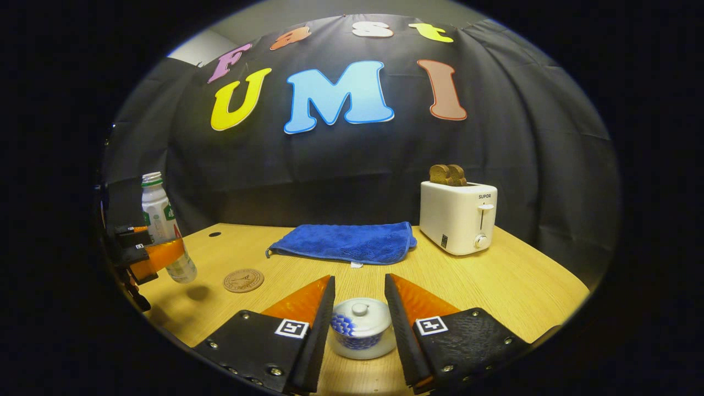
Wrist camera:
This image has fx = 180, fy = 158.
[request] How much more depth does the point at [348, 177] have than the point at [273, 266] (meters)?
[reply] by 0.224 meters
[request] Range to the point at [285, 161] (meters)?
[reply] 0.573 meters or so.
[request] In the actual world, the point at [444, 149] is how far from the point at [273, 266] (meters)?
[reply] About 0.649 meters, straight-line.
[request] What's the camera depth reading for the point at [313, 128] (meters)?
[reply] Estimated at 0.537 meters.
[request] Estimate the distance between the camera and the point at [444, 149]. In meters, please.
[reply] Roughly 0.530 meters from the viewpoint.
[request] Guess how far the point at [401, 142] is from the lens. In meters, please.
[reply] About 0.531 meters.
